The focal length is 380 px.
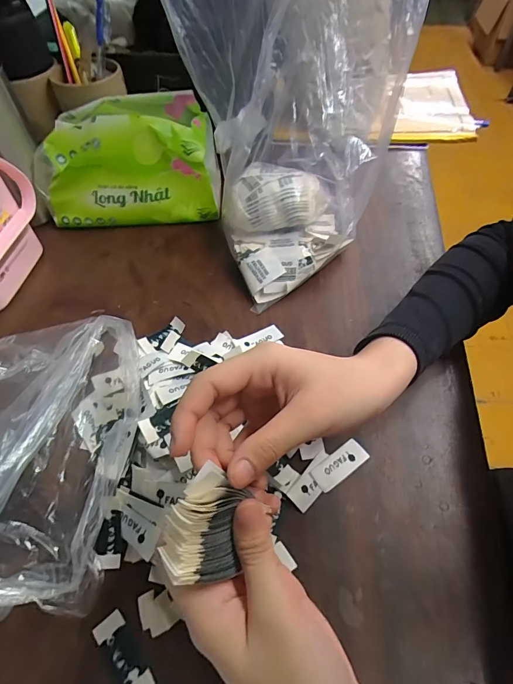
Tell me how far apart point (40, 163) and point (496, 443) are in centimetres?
120.6

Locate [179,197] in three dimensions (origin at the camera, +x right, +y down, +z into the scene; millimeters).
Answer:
(-89, -167, 434)

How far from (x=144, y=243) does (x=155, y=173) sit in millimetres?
77

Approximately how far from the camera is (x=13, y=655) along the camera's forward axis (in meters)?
0.236

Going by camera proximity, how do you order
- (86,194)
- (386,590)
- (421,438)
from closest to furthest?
(386,590) < (421,438) < (86,194)

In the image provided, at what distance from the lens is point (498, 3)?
1.862 m

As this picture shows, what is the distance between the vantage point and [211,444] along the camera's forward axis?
0.211m

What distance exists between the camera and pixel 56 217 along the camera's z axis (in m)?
0.444

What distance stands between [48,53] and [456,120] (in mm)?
546

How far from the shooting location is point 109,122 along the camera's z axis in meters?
0.380

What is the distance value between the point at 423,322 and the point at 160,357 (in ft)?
0.729

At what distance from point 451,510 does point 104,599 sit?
0.248m

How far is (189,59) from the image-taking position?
380 mm

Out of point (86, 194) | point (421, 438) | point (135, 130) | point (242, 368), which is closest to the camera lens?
point (242, 368)

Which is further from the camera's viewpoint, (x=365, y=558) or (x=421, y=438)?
(x=421, y=438)

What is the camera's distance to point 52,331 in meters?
0.315

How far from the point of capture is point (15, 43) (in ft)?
1.359

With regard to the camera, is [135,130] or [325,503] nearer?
[325,503]

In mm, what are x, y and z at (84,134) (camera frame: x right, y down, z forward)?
(-184, -221, 400)

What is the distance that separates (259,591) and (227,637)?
0.074ft

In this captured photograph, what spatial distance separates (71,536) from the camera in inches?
10.41

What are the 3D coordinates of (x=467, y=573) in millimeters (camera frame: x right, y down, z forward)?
(143, 157, 254)

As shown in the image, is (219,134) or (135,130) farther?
(219,134)
